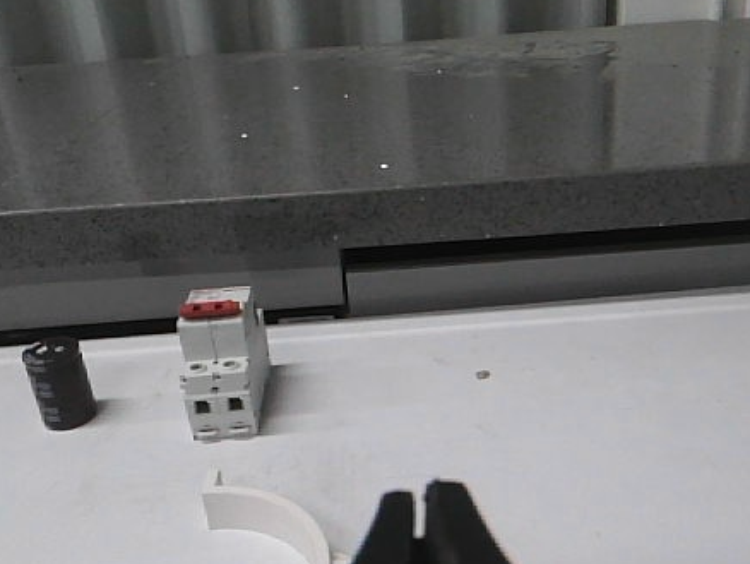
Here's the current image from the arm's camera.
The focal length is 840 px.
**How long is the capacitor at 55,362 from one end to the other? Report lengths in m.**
It's about 0.053 metres long.

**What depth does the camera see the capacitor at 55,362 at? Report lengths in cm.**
47.2 centimetres.

